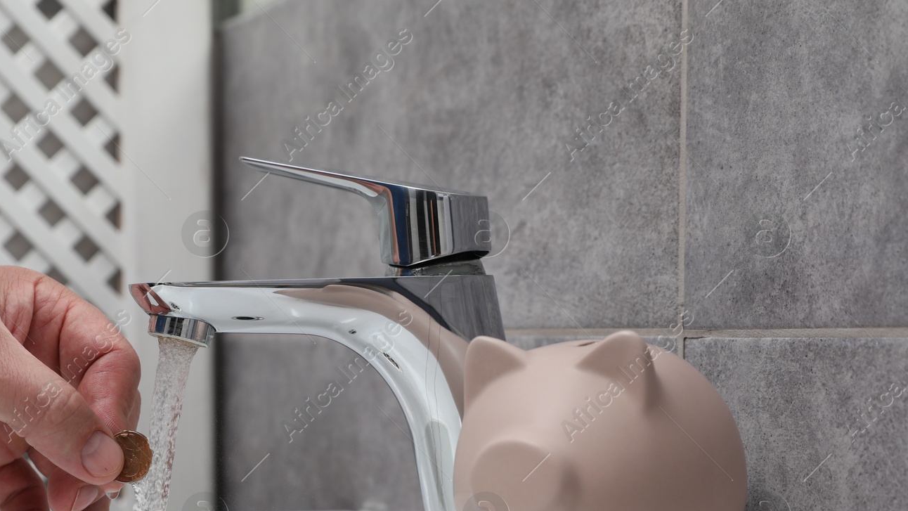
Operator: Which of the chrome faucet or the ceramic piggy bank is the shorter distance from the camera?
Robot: ceramic piggy bank
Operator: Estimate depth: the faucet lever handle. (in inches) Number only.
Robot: 22.4
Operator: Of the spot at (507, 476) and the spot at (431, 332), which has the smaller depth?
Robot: spot at (507, 476)
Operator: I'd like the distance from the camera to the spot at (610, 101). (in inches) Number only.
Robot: 24.4
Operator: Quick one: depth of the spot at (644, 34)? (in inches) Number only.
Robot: 23.6
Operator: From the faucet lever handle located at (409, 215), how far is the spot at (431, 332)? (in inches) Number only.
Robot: 1.7
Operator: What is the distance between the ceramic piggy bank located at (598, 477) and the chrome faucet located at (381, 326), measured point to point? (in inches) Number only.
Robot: 5.0
